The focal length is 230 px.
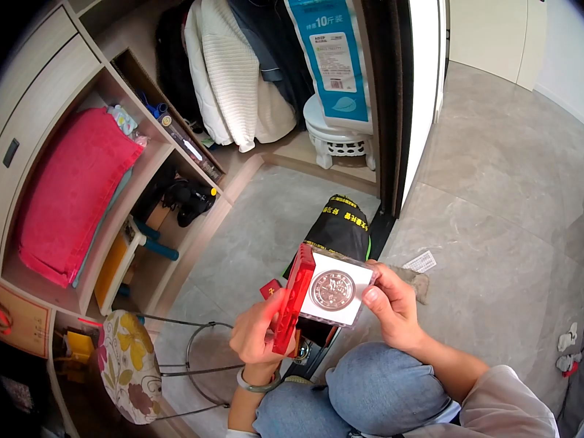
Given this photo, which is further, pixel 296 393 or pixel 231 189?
pixel 231 189

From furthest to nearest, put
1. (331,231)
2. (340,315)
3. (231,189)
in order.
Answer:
(231,189)
(331,231)
(340,315)

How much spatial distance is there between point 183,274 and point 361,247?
2.473 feet

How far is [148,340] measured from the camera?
35.1 cm

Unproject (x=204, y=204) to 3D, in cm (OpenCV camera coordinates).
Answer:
(-38.0, -6.7, 92.1)

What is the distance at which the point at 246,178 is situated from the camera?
3.423 ft

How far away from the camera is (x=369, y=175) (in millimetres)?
720

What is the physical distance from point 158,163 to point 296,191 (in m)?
0.560

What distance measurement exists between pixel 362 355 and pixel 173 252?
851 mm

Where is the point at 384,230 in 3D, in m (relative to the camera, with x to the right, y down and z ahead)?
(0.316, 0.039, 0.727)

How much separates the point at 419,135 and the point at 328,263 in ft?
2.955

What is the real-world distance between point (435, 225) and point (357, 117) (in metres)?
0.463

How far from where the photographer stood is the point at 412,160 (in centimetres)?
78.0

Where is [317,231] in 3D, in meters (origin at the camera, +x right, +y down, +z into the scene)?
(0.079, 0.040, 0.687)

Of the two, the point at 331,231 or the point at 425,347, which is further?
the point at 331,231

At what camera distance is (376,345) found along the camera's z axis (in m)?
0.248

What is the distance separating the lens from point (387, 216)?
2.428 feet

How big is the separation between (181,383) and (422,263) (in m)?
1.055

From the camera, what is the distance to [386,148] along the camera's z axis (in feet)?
1.591

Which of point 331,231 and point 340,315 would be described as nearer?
point 340,315

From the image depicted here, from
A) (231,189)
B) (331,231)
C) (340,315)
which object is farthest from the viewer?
(231,189)

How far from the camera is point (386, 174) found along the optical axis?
1.868 feet

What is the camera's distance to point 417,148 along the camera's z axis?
80.8 centimetres
